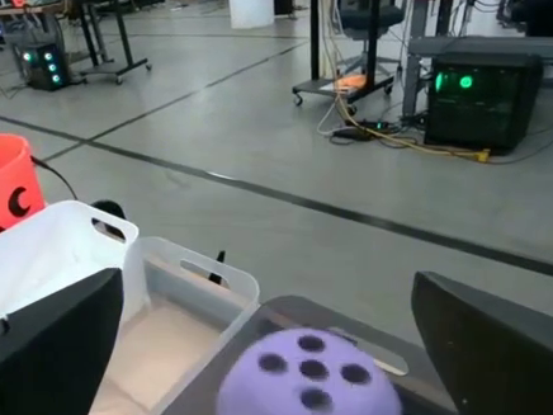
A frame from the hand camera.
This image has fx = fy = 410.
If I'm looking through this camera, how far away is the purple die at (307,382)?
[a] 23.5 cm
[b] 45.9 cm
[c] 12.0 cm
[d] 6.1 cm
[a] 23.5 cm

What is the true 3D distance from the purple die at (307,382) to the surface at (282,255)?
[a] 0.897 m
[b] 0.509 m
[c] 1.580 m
[c] 1.580 m

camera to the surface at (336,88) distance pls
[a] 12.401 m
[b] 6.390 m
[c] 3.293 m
[c] 3.293 m

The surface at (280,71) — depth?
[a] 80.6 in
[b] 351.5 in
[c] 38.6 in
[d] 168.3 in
[d] 168.3 in

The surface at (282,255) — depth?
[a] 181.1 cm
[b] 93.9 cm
[a] 181.1 cm

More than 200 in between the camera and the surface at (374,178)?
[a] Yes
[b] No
[b] No

